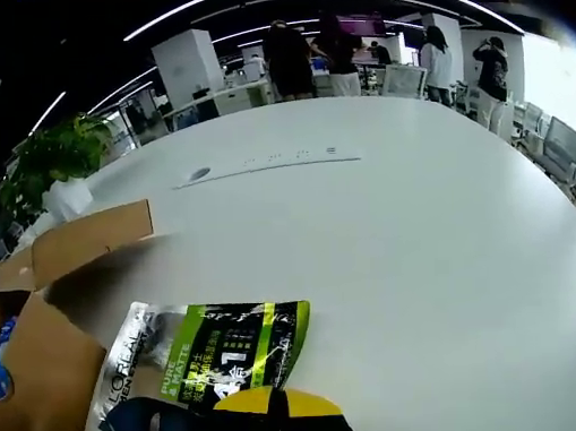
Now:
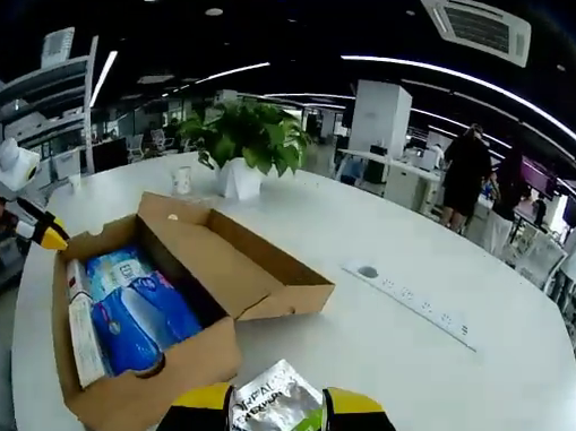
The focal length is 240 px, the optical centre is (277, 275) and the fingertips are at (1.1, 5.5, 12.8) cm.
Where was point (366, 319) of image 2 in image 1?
[209, 207]
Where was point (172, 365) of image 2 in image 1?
[16, 376]
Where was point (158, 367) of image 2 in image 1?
[11, 387]
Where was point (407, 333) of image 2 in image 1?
[262, 188]
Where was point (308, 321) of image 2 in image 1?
[152, 251]
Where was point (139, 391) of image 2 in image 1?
[20, 420]
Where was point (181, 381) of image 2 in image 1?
[41, 386]
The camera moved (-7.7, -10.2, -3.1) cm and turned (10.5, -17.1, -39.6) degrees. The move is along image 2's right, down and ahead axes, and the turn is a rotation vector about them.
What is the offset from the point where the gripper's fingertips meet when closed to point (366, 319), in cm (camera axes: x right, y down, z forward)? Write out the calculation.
Same point in image 1: (209, 207)
Lens distortion: too large to triangulate
Depth by eye ≈ 32.4 cm
Right of the camera ≈ 12.7 cm
Down from the camera ≈ 6.3 cm
From the fingertips = (right, down, depth) - fingertips = (12.7, 6.3, 32.4) - (1.1, 5.5, 12.8) = (11.6, 0.8, 19.6) cm
Between the fingers? no
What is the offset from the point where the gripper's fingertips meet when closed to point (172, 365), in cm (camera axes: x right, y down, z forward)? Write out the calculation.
Same point in image 1: (16, 376)
Lens distortion: too large to triangulate
Depth by eye ≈ 15.6 cm
Right of the camera ≈ -7.7 cm
Down from the camera ≈ 6.6 cm
From the fingertips = (right, down, depth) - fingertips = (-7.7, 6.6, 15.6) - (1.1, 5.5, 12.8) = (-8.8, 1.1, 2.8) cm
Between the fingers? no
